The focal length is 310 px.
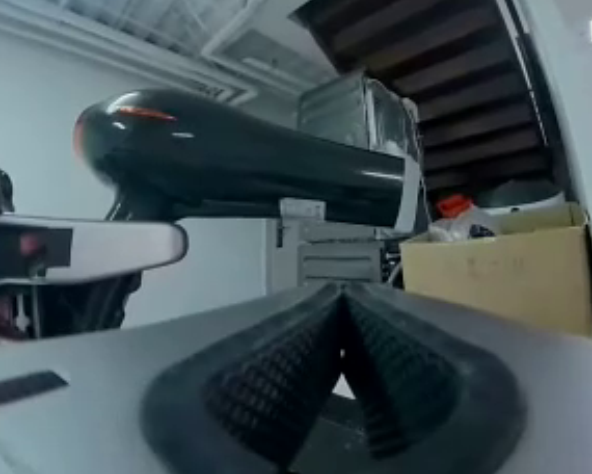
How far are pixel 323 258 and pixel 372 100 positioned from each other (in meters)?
0.817

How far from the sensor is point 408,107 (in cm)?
164.7

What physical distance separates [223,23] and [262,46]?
1.285 ft

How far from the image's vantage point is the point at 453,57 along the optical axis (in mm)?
1777

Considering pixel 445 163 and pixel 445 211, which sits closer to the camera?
pixel 445 211

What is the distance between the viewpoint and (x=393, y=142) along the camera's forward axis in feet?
4.780

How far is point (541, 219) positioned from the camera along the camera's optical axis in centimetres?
107.4

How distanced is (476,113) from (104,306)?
2.678 m

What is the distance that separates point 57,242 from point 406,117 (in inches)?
69.46

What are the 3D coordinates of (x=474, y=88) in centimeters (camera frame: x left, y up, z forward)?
(-134.5, 104.2, 192.5)

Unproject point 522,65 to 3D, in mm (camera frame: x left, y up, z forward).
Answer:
(-1532, 1054, 1554)

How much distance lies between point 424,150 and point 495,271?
7.353ft

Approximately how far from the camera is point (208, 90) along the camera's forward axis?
2.746 m

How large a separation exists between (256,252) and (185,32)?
87.31 inches

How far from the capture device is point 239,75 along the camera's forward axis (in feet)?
8.617

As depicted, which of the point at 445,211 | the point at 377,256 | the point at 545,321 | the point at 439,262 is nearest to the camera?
the point at 545,321

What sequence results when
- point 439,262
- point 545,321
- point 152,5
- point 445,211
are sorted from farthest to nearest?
1. point 152,5
2. point 445,211
3. point 439,262
4. point 545,321

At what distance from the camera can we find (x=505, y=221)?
1.165m

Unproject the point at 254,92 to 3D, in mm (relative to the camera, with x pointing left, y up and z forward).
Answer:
(427, 1330, 2759)

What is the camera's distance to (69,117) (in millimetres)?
2176

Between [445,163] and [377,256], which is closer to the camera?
[377,256]

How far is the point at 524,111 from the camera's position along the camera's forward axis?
6.095ft

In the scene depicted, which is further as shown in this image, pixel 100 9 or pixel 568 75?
pixel 100 9
